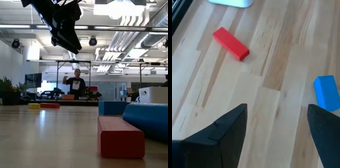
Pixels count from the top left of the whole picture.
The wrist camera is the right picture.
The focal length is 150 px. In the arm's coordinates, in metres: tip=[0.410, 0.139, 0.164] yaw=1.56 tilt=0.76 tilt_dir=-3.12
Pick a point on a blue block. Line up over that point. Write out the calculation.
Blue block: pixel (327, 92)
Spot straight below the gripper: (276, 134)
Gap right in the picture: about 0.091 m
Gap up in the picture: about 0.067 m
Picture right, in the arm's axes = (cos(yaw), sin(yaw)) = (cos(1.56), sin(1.56)) = (0.011, 1.000)
Picture up, in the arm's axes = (-sin(yaw), cos(yaw)) = (-1.000, 0.011)
Move = gap right * picture right + gap up * picture up = 0.091 * (0.011, 1.000) + 0.067 * (-1.000, 0.011) = (-0.066, 0.092) m
Goal = tip + move = (0.410, 0.139) + (-0.066, 0.092) = (0.344, 0.231) m
Distance to move = sqrt((-0.066)^2 + 0.092^2) = 0.113 m
Lined up to begin with (within 0.02 m)? 0.113 >= 0.02, so no
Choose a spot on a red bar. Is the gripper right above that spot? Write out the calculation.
Red bar: pixel (231, 44)
Spot straight below the gripper: (276, 134)
Gap right in the picture: about -0.092 m
Gap up in the picture: about 0.185 m
Picture right, in the arm's axes = (cos(yaw), sin(yaw)) = (cos(1.56), sin(1.56)) = (0.011, 1.000)
Picture up, in the arm's axes = (-sin(yaw), cos(yaw)) = (-1.000, 0.011)
Move = gap right * picture right + gap up * picture up = -0.092 * (0.011, 1.000) + 0.185 * (-1.000, 0.011) = (-0.186, -0.090) m
Goal = tip + move = (0.410, 0.139) + (-0.186, -0.090) = (0.224, 0.049) m
Distance to move = sqrt((-0.186)^2 + (-0.090)^2) = 0.207 m
Lined up (within 0.02 m)? 0.207 >= 0.02, so no
